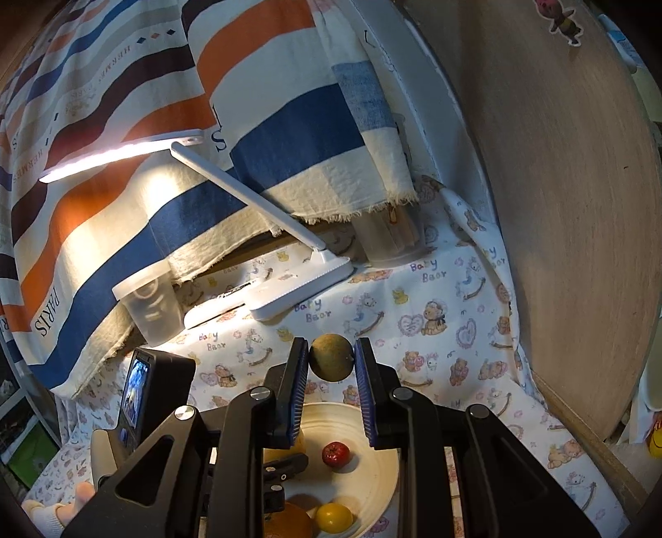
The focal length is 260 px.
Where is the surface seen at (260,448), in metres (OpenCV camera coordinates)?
(-0.020, 0.048, 0.058)

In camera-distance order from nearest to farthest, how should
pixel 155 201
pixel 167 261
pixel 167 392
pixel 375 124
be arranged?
pixel 167 392
pixel 375 124
pixel 155 201
pixel 167 261

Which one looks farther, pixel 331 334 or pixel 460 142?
pixel 460 142

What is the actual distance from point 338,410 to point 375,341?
0.299 ft

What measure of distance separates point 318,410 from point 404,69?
1.465 feet

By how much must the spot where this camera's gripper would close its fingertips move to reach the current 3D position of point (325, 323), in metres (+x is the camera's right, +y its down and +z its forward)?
(-0.007, 0.011, 0.144)

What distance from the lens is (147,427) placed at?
0.313 feet

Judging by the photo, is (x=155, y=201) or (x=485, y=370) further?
(x=155, y=201)

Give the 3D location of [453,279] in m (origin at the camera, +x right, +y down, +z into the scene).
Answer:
(0.135, 0.001, 0.258)

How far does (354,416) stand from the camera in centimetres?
24.6

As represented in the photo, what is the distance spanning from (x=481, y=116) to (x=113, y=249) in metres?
0.537

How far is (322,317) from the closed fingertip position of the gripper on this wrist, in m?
0.143

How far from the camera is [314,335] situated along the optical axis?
277 mm

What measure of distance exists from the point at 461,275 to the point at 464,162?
140mm

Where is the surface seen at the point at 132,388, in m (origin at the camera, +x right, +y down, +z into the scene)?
(-0.134, 0.074, 0.120)

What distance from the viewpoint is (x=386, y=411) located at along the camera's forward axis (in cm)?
7.3

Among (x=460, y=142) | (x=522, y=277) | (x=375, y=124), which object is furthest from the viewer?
(x=460, y=142)

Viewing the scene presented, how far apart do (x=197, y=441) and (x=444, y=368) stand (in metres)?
0.258

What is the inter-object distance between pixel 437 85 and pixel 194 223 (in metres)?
0.363

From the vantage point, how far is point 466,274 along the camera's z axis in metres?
0.258

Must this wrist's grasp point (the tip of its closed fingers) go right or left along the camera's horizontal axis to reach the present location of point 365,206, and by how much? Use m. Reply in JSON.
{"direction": "right", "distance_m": 0.029}

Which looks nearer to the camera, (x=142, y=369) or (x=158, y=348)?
(x=142, y=369)

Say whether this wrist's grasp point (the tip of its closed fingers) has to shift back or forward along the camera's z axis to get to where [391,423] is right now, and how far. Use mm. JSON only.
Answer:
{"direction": "back", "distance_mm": 60}

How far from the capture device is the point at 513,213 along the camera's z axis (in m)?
0.202

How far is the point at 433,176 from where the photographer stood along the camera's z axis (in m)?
0.301

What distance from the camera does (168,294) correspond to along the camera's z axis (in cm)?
31.9

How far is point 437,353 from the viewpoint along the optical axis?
0.255 m
